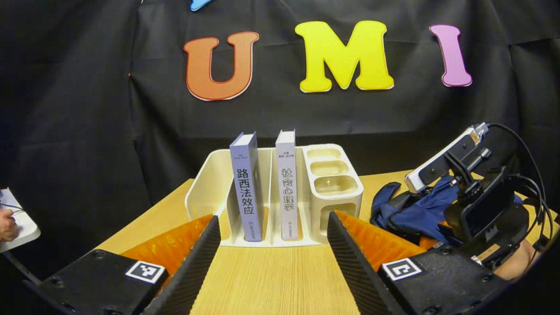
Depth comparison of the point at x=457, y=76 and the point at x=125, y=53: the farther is the point at x=125, y=53.
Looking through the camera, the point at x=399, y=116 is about 0.681 m away.
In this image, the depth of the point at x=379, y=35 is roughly 0.613 m.
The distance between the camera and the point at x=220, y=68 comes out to 0.705 m.
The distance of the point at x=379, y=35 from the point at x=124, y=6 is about 1.106 m.
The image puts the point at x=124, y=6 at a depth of 0.539 m.
